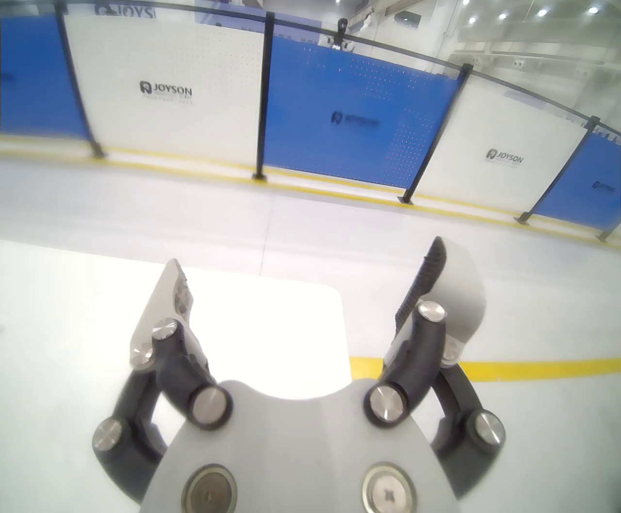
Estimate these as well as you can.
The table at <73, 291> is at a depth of 1.3 feet.
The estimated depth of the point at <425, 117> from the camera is 6.1 feet.
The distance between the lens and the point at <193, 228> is 4.9 feet.
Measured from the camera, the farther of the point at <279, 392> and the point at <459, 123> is the point at <459, 123>.
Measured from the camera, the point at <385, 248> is 5.4 feet away.
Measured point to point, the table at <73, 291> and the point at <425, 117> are 7.6 feet apart.
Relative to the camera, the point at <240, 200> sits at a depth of 5.9 feet.
